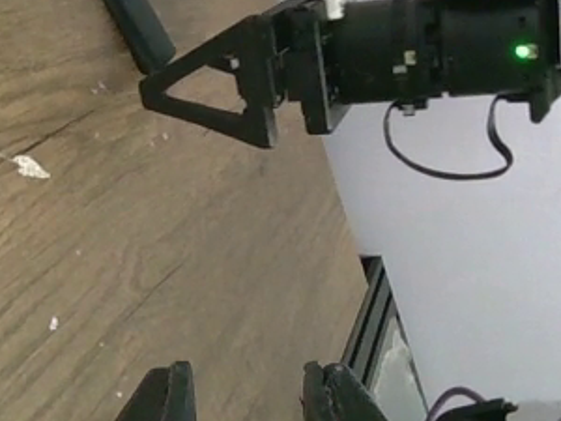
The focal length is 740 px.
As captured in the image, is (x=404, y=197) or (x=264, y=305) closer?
(x=264, y=305)

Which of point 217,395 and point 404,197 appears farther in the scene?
point 404,197

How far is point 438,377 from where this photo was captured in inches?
34.70

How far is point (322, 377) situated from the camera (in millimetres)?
88

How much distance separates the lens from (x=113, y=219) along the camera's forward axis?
0.39m

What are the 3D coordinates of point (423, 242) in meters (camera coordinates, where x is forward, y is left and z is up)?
(0.809, -0.154, -0.033)

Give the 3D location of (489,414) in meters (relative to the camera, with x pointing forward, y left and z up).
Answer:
(0.526, -0.143, -0.139)

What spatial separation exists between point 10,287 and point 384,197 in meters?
0.54

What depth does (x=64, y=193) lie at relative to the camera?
0.35 metres

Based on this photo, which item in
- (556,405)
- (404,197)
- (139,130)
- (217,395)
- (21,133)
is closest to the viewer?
(21,133)

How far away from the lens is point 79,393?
0.34 metres

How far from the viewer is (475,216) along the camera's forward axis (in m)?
0.78

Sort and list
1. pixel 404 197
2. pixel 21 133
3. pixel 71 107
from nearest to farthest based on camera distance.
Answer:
pixel 21 133
pixel 71 107
pixel 404 197

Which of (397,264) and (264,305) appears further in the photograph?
(397,264)

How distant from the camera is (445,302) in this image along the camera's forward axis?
0.83m

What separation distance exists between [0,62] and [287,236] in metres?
0.32

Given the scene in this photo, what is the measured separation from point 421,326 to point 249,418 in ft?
1.34

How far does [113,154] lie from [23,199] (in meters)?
0.08

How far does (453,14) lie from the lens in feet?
1.18

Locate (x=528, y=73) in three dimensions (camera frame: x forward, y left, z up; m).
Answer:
(0.360, -0.121, 0.067)

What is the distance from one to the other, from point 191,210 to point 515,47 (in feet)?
0.71

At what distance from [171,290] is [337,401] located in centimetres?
35.4

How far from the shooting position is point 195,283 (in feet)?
1.50
